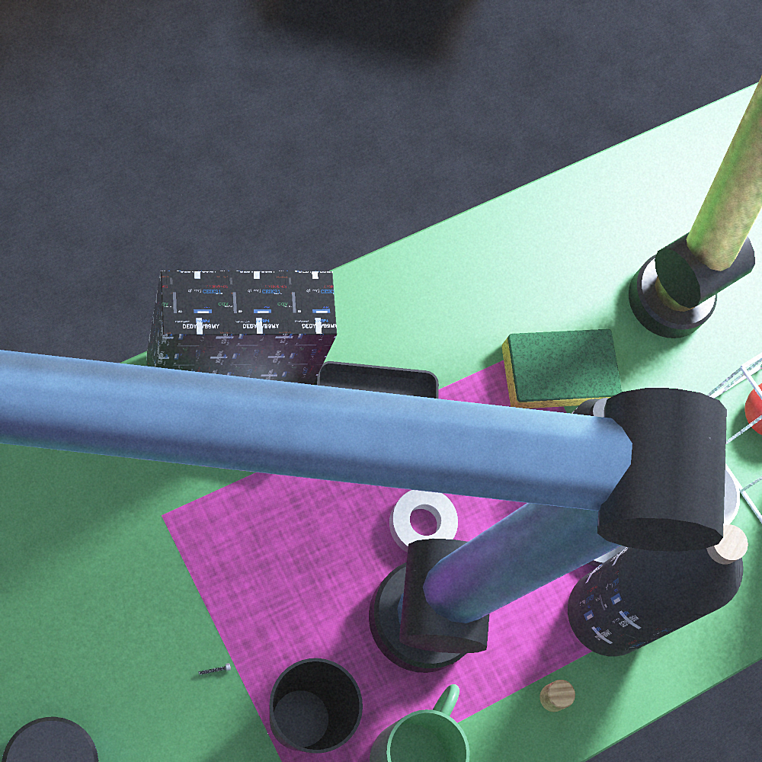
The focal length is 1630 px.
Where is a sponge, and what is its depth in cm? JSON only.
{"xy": [560, 367], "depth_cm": 167.2}
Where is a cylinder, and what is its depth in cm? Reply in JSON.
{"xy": [557, 696], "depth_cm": 156.2}
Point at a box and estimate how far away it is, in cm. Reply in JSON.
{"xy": [244, 323], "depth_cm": 141.7}
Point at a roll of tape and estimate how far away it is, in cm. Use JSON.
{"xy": [428, 504], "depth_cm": 161.1}
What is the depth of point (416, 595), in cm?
146.0
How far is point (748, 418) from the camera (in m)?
1.703
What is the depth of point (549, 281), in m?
1.737
